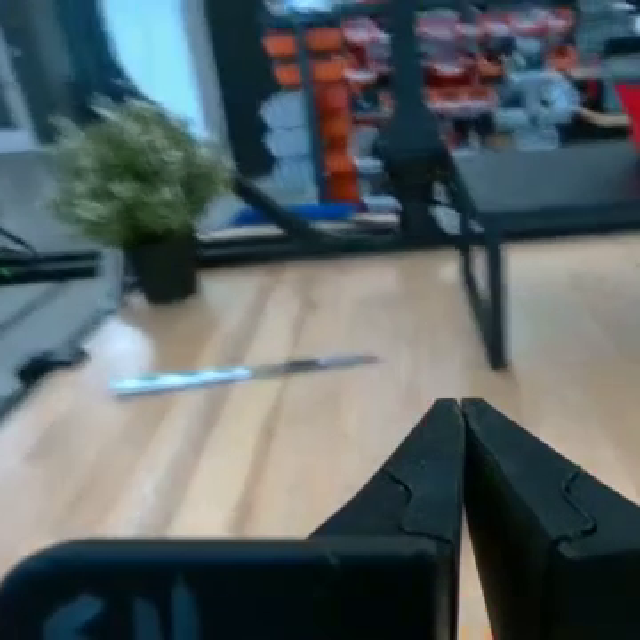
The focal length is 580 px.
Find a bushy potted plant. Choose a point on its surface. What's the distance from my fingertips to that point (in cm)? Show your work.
Where the fingertips would meet: pixel (455, 420), depth ≈ 10.9 cm
Bushy potted plant: pixel (143, 176), depth ≈ 56.6 cm
Forward = object depth − fingertip depth = 56.6 − 10.9 = 45.7 cm
Right of the fingertips ≈ -26.5 cm
Down from the fingertips ≈ -16.3 cm
Distance = √(forward² + right² + down²) = √(45.7² + (-26.5)² + (-16.3)²) = 55.3 cm
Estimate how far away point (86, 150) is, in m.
0.556
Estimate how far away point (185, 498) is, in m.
0.368
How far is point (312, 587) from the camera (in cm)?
3.5
